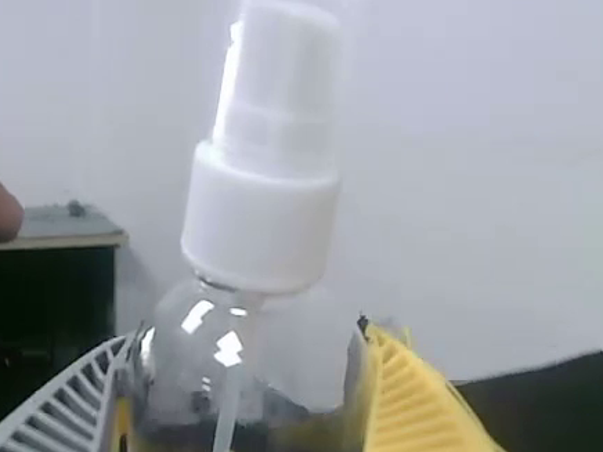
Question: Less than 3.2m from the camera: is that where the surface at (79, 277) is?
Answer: yes

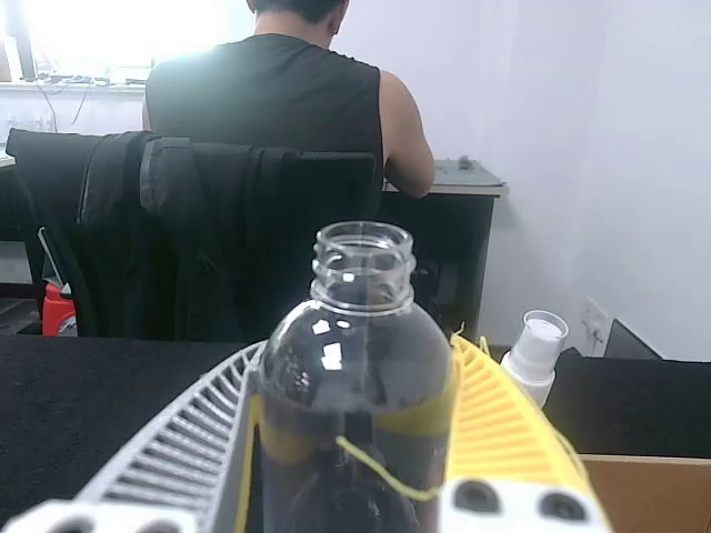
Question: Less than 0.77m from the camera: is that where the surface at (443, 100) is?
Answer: no

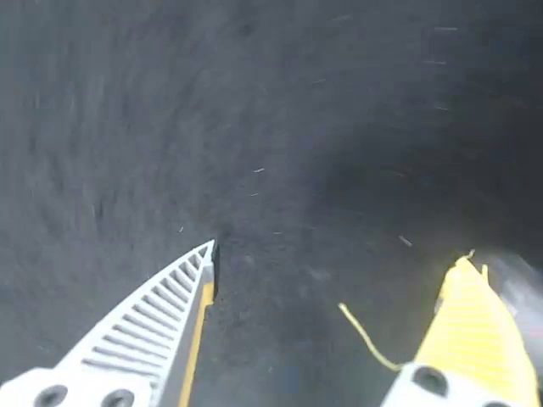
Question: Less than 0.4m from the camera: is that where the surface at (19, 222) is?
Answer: yes

